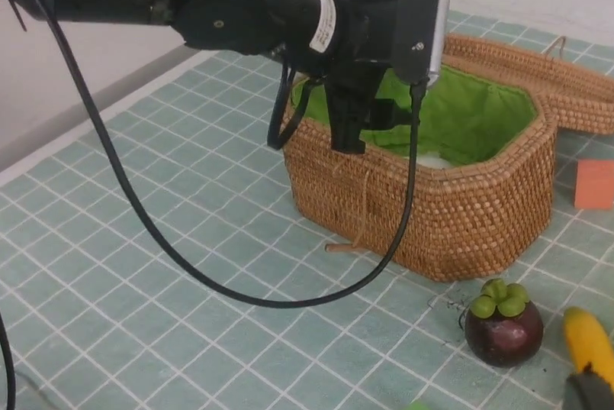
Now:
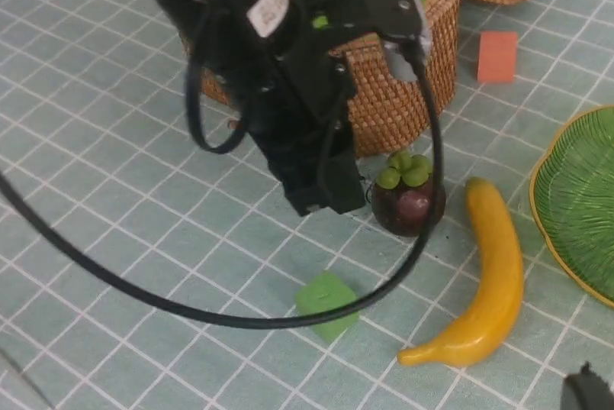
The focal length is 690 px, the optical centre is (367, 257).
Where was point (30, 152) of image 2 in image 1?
[141, 269]
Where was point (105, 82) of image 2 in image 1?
[213, 204]
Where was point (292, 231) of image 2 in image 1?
[383, 356]
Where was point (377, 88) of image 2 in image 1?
[473, 216]
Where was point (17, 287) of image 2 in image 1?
[116, 402]
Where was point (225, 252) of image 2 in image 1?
[316, 374]
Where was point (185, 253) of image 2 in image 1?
[278, 374]
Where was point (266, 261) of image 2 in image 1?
[356, 386]
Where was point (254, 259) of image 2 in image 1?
[344, 384]
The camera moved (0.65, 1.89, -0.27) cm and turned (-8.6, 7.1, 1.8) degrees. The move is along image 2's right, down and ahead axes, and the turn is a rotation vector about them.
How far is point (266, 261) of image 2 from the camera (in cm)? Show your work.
Same point in image 1: (356, 386)
Lens distortion: small
With the camera's turn undone = (356, 386) rotated by (8.6, -7.1, -1.8) degrees = (273, 283)
Shift in y = 283 - 261 = 22 px
Pixels from centre = 283 - 257 = 26 px
Depth = (focal length * move down - pixels from centre * move ahead) / shift = (690 * 1.89 - 26 * (-0.27)) / 22 = (1304.1 - (-7.02)) / 22 = 1311.12 / 22 = 59.6 cm
